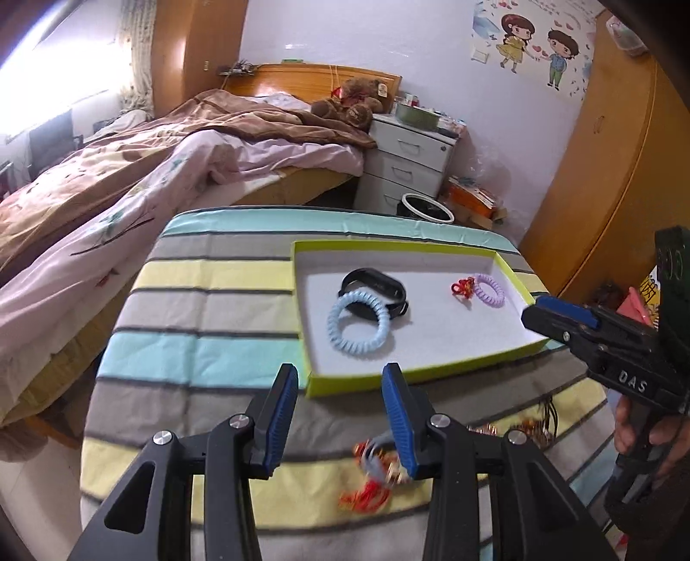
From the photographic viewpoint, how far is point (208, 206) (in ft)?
1.89

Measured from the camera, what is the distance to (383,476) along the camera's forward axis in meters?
0.14

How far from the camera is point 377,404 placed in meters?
0.19

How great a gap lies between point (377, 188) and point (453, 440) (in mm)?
1313

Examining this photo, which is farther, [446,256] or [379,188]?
[379,188]

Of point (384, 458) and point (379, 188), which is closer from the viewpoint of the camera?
point (384, 458)

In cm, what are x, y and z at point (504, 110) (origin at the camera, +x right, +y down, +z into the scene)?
(91.8, -108.4, 99.1)

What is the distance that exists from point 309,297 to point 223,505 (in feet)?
0.71

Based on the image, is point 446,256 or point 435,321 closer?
point 435,321

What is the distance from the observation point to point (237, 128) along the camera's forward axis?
66.2 centimetres

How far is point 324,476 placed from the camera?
0.478 feet

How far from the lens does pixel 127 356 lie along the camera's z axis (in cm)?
16.5

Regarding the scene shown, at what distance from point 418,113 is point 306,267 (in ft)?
3.52

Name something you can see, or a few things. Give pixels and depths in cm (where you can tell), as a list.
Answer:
- black wristband [374, 291]
- light blue coil band [356, 323]
- tray [406, 380]
- purple coil band [489, 290]
- striped cloth [207, 302]: 22.4 cm
- red-and-gold charm [462, 288]: 27.7 cm

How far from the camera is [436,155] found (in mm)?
982

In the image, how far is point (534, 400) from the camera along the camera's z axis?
206mm

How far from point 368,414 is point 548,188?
1.71 metres

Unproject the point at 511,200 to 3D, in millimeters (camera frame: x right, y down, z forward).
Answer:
(1032, -623, 1291)
